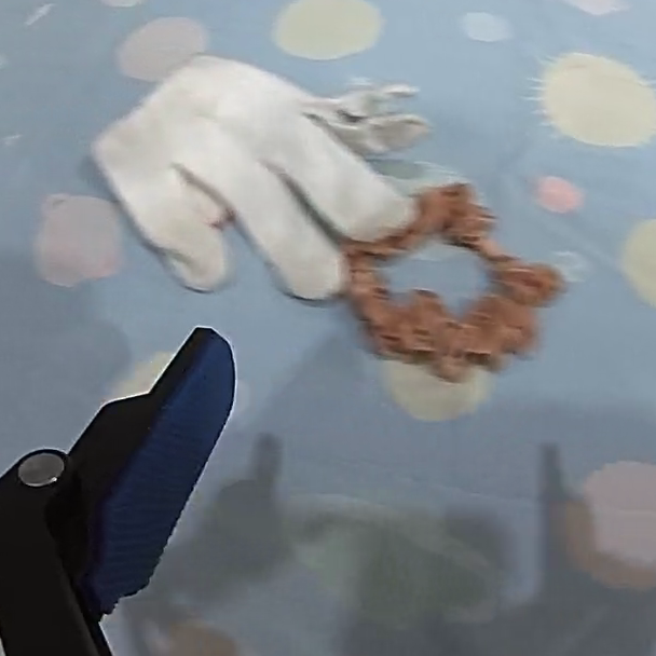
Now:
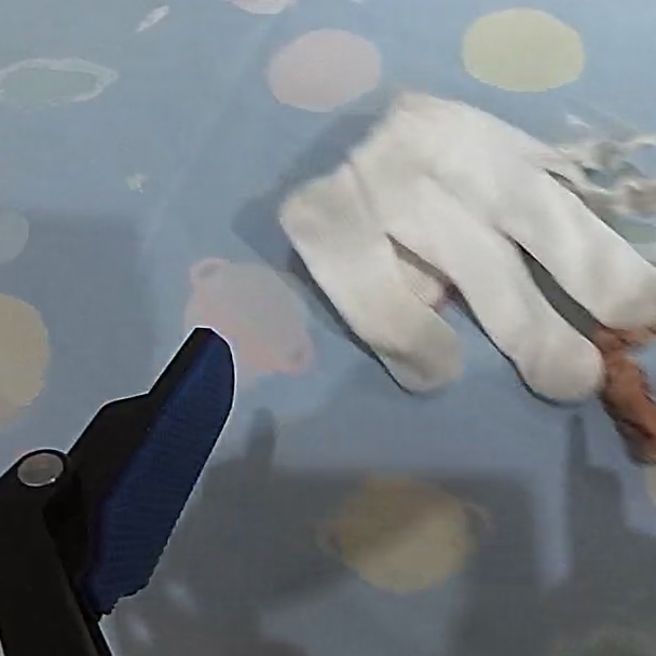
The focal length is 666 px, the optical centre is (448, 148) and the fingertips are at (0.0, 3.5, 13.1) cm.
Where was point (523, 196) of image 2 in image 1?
[281, 132]
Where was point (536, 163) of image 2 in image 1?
[295, 107]
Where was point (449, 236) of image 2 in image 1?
[225, 167]
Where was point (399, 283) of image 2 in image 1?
[184, 203]
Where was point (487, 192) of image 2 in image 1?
[252, 130]
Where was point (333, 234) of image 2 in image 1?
[132, 162]
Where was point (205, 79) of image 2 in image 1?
[71, 60]
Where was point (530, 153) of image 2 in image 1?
[293, 100]
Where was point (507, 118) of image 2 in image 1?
[289, 76]
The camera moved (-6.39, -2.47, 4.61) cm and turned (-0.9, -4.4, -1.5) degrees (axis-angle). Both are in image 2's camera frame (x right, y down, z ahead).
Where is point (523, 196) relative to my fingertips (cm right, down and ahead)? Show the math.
Match in image 1: (281, 132)
Lens distortion: small
With the camera's turn undone = (281, 132) rotated by (0.9, 4.4, 1.5) degrees = (335, 118)
Parallax in x = 335 − 523 = -188 px
Pixels from centre = 335 − 448 = -113 px
Depth = (focal length × move right − pixels from centre × move ahead) / parallax = (666 × (-6.39) − (-113) × 4.61) / (-188) = (-4255.74 − (-520.93)) / (-188) = -3734.81 / (-188) = 19.9 cm
Right of the camera = (x − centre x) × depth / focal length = (523 − 448) × 19.9 / 666 = 2.2 cm
Down from the camera = (y − centre y) × depth / focal length = (196 − 148) × 19.9 / 666 = 1.4 cm
Offset = (right, down, depth) − fingertips = (2.2, 1.4, 19.9) − (0.0, 3.5, 13.1) = (2.2, -2.1, 6.8) cm
Between the fingers? no
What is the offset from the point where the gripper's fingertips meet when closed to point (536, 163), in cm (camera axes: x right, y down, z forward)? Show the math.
Match in image 1: (295, 107)
Lens distortion: small
With the camera's turn undone = (295, 107) rotated by (0.9, 4.4, 1.5) degrees = (349, 94)
Parallax in x = 349 − 536 = -187 px
Pixels from centre = 349 − 448 = -99 px
Depth = (focal length × move right − pixels from centre × move ahead) / parallax = (666 × (-6.39) − (-99) × 4.61) / (-187) = (-4255.74 − (-456.39)) / (-187) = -3799.35 / (-187) = 20.3 cm
Right of the camera = (x − centre x) × depth / focal length = (536 − 448) × 20.3 / 666 = 2.7 cm
Down from the camera = (y − centre y) × depth / focal length = (163 − 148) × 20.3 / 666 = 0.5 cm
Offset = (right, down, depth) − fingertips = (2.7, 0.5, 20.3) − (0.0, 3.5, 13.1) = (2.7, -3.0, 7.2) cm
Between the fingers? no
